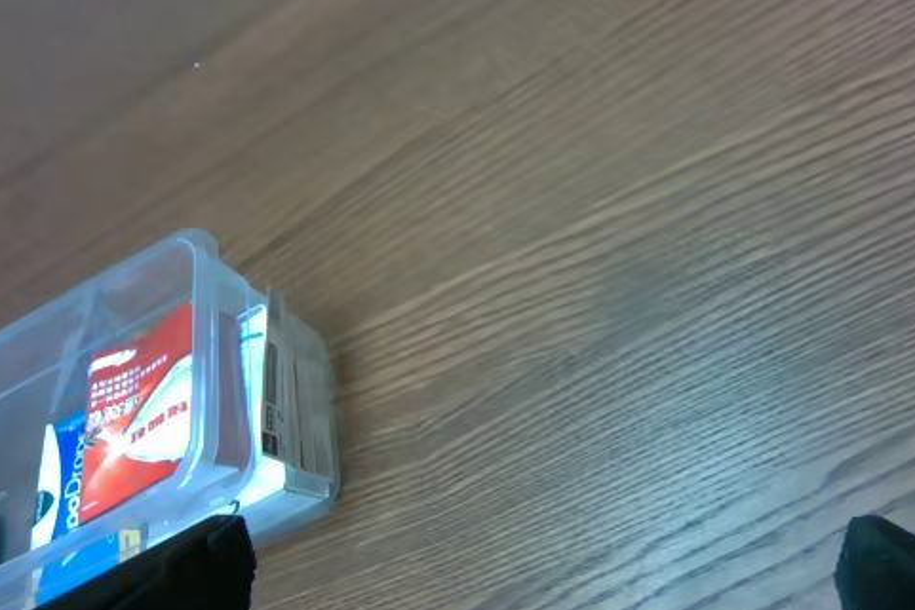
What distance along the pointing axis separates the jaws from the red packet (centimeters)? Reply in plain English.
Ignoring sideways offset, the red packet is ahead of the fingertips along the gripper's pointing direction by 17.1 cm.
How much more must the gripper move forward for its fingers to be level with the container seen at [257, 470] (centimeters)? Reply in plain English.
The remaining forward travel before the fingers are even with the container is 14.5 cm.
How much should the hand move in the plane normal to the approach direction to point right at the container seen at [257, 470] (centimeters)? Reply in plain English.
To center the container seen at [257, 470] on the tool axis, the gripper moves 12.3 cm left and 9.9 cm down.
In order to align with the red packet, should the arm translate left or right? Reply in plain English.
The side of the gripper that the red packet is on is the left.
